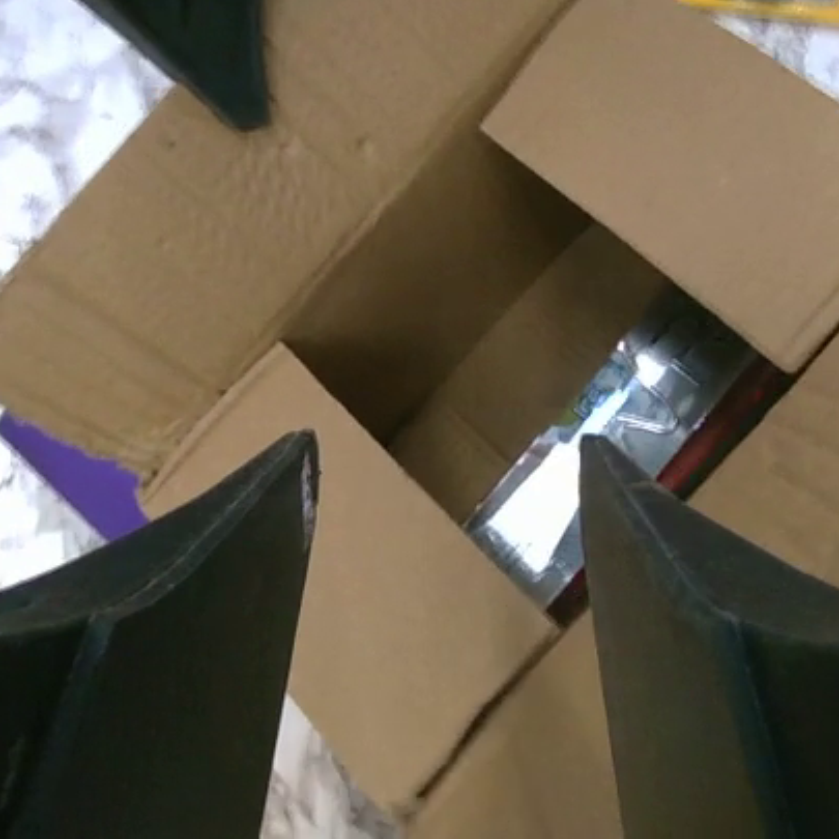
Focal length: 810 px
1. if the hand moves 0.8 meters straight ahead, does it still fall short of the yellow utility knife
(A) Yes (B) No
(B) No
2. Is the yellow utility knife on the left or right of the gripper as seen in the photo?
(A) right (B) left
(A) right
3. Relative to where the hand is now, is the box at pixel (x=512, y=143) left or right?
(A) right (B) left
(A) right
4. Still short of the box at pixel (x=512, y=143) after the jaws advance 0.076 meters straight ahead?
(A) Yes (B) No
(A) Yes
